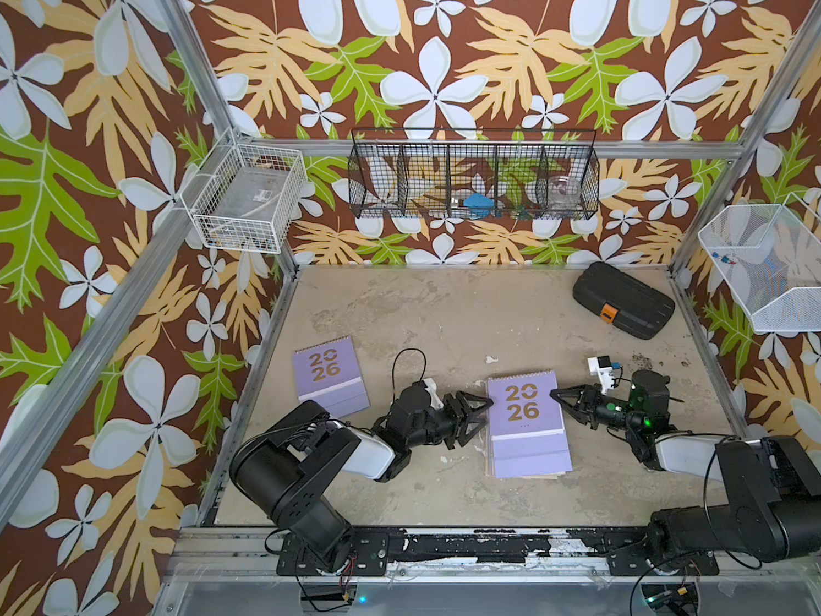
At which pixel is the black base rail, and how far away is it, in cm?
(626, 551), 75.6 cm
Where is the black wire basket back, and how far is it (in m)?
(403, 173), 0.988 m
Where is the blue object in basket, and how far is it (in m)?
(480, 206), 0.956 m
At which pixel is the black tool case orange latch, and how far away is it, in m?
(637, 308), 1.061 m
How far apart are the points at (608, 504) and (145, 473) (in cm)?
86.0
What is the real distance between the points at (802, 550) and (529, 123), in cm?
86.5
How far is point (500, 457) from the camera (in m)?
0.81
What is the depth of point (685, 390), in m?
0.98
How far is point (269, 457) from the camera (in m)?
0.48
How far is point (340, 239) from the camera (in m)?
1.20
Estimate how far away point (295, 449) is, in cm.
52.4
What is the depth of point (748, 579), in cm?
74.1
